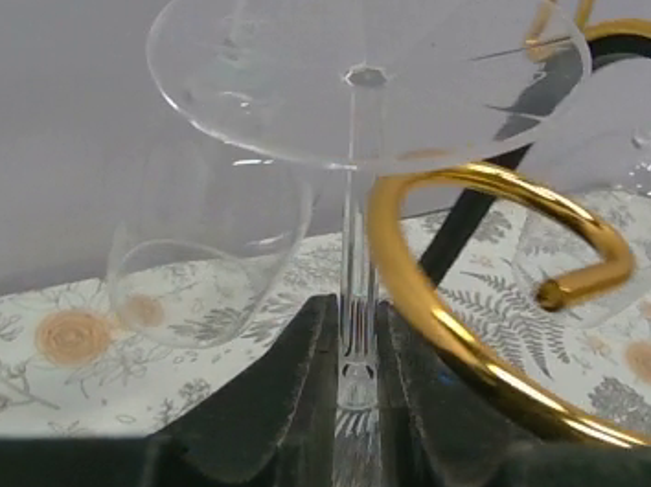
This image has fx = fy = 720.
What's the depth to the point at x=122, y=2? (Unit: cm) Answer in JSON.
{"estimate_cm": 34.7}
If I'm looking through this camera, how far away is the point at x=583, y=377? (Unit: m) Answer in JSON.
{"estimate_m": 0.482}
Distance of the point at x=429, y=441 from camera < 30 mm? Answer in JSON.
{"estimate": false}
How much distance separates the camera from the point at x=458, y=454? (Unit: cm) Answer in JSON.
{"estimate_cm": 7.3}
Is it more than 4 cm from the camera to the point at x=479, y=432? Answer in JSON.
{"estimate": true}
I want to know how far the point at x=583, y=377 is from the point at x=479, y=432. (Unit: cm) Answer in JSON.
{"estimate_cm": 43.7}
